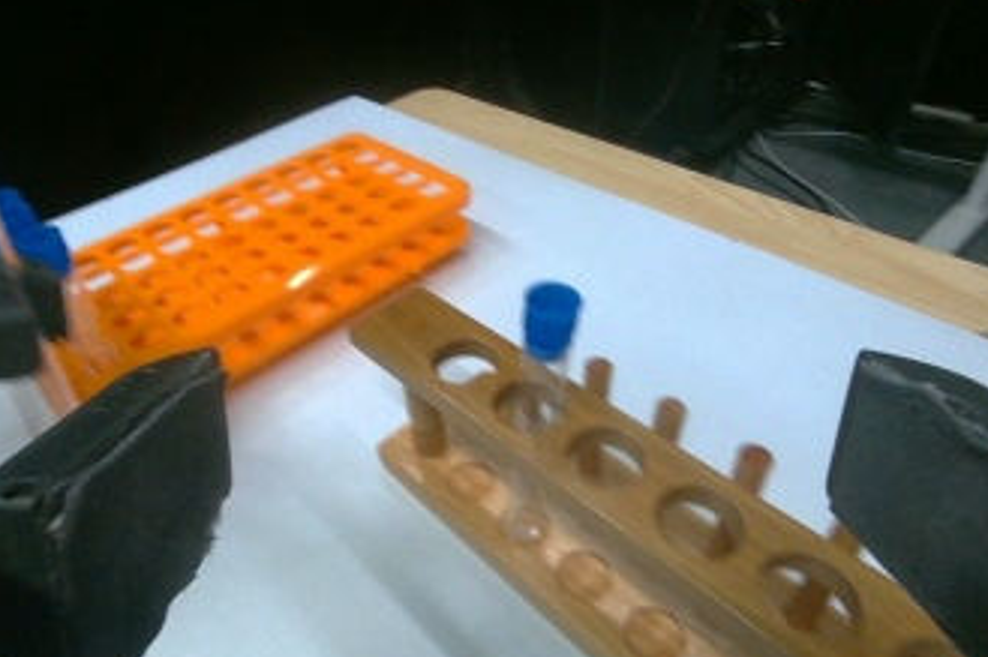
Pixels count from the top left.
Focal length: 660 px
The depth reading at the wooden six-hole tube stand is 15.4 cm.
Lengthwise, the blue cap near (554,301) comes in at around 2.2 cm.
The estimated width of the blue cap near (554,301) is 1.4 cm.
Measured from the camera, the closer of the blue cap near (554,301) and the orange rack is the blue cap.
